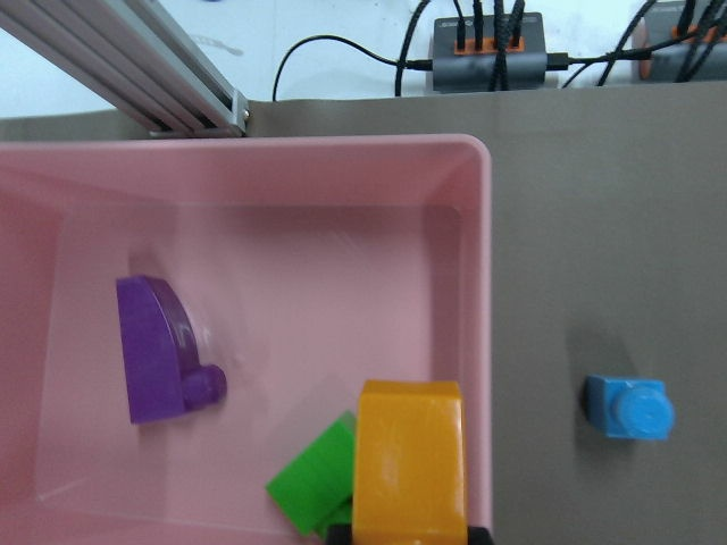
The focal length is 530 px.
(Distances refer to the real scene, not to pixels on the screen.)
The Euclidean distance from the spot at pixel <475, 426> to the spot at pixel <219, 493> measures 19.9 centimeters.
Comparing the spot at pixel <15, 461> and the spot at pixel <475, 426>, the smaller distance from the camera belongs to the spot at pixel <475, 426>.
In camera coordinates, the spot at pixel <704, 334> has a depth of 32.2 centimeters.
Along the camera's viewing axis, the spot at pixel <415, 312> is 35.0 centimeters out.
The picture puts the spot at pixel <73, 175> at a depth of 33.7 centimeters.
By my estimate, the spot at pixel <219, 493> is 35.5 centimeters from the camera.
